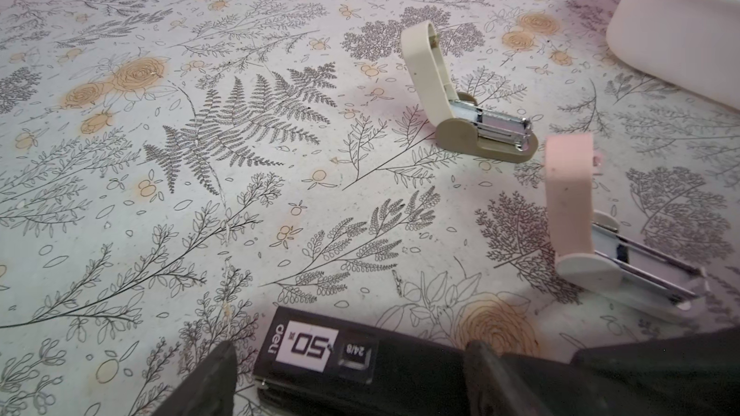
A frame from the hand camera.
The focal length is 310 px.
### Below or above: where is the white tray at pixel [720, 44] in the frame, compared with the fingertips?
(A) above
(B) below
(A) above

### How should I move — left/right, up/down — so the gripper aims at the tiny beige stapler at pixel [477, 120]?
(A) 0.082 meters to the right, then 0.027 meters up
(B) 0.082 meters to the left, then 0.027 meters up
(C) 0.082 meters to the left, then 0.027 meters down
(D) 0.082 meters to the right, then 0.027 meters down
(A) 0.082 meters to the right, then 0.027 meters up

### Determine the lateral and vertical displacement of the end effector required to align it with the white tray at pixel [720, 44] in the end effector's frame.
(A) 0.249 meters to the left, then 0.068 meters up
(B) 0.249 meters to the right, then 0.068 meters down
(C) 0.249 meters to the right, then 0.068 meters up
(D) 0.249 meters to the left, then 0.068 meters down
(C) 0.249 meters to the right, then 0.068 meters up

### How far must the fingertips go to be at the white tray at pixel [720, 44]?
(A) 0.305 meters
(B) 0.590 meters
(A) 0.305 meters

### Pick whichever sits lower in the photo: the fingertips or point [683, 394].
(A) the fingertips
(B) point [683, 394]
(B) point [683, 394]

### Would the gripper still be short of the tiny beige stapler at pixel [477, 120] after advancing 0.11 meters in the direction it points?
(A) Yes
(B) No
(A) Yes

